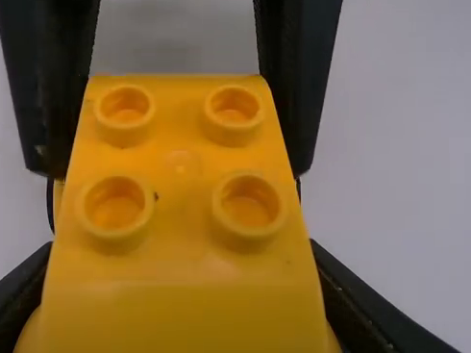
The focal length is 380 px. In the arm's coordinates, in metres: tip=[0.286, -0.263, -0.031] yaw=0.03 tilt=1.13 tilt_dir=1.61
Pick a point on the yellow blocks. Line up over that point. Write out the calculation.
Yellow blocks: pixel (184, 305)
Spot straight below the gripper: (182, 262)
Offset right in the picture ≈ 0.001 m
Offset up in the picture ≈ -0.022 m
Picture right, in the arm's axes = (cos(yaw), sin(yaw)) = (cos(0.03), sin(0.03)) = (1.000, 0.030)
Picture up, in the arm's axes = (-sin(yaw), cos(yaw)) = (-0.030, 1.000)
Move = offset right × picture right + offset up × picture up = 0.001 × (1.000, 0.030) + (-0.022) × (-0.030, 1.000) = (0.002, -0.022) m
Goal = tip + move = (0.286, -0.263) + (0.002, -0.022) = (0.288, -0.285) m
Distance to move = √(0.002² + (-0.022)²) = 0.022 m
Lined up to begin with (within 0.02 m)? 0.022 ≥ 0.02, so no
